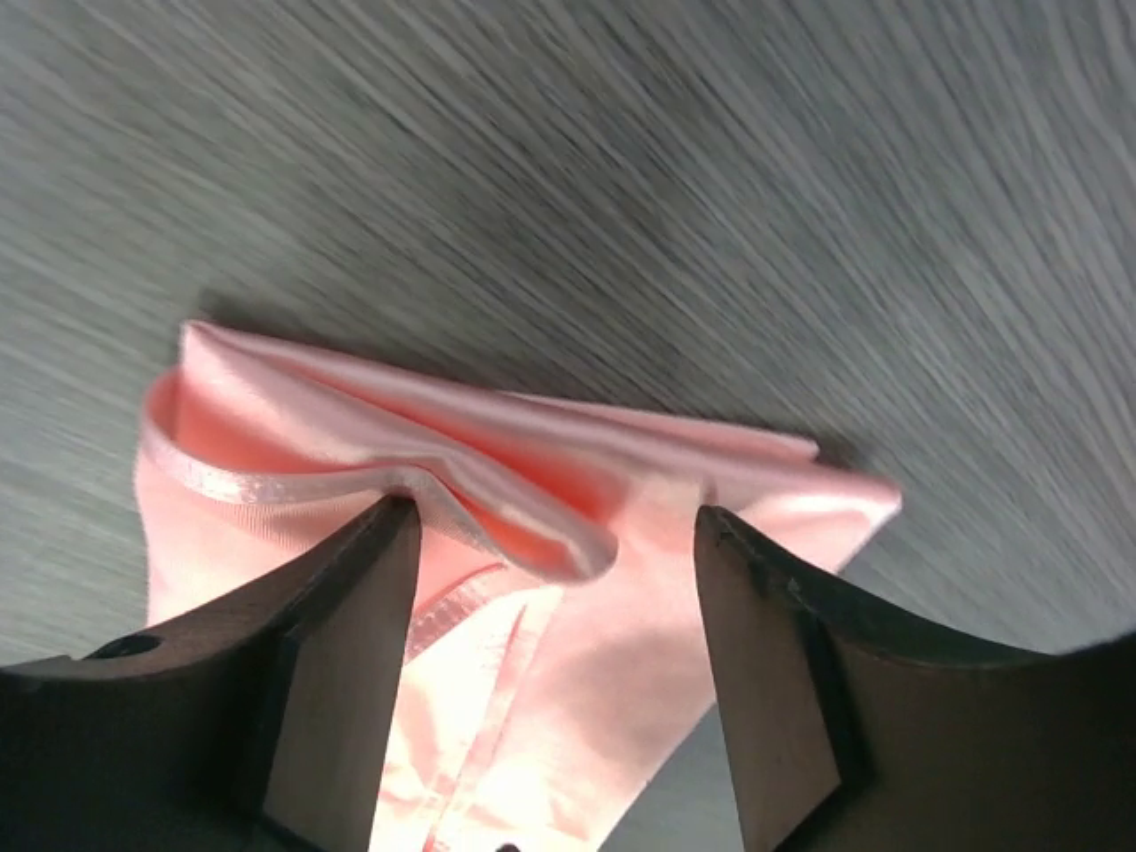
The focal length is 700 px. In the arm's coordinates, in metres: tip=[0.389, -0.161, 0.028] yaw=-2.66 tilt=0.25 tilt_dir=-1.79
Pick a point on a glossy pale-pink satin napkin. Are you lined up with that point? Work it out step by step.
Glossy pale-pink satin napkin: pixel (554, 684)
Spot straight below the gripper: (554, 515)
Gap right in the picture ≈ 0.001 m
Gap up in the picture ≈ -0.086 m
Picture right, in the arm's axes = (cos(yaw), sin(yaw)) = (cos(-2.66), sin(-2.66)) = (-0.886, -0.463)
Picture up, in the arm's axes = (-sin(yaw), cos(yaw)) = (0.463, -0.886)
Move = gap right × picture right + gap up × picture up = 0.001 × (-0.886, -0.463) + (-0.086) × (0.463, -0.886) = (-0.041, 0.076) m
New position = tip + move = (0.389, -0.161) + (-0.041, 0.076) = (0.348, -0.085) m
Distance to move = √((-0.041)² + 0.076²) = 0.086 m
Lined up (within 0.02 m)? 0.086 ≥ 0.02, so no
